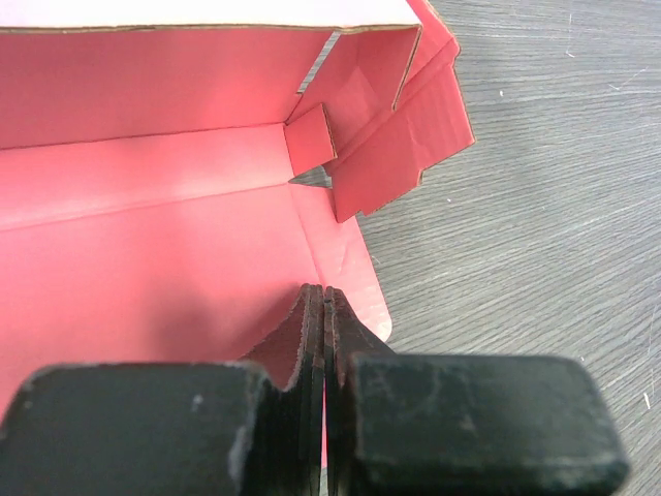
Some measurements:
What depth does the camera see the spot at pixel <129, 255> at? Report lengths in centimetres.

About 13.0 cm.

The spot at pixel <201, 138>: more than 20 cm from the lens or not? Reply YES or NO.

NO

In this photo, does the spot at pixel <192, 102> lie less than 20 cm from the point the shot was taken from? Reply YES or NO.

YES

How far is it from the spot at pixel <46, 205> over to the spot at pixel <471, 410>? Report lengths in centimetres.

Just about 13.7 cm.

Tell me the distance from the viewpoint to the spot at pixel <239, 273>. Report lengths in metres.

About 0.143 m.

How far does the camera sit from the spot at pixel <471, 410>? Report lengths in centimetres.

The depth is 3.2 cm.

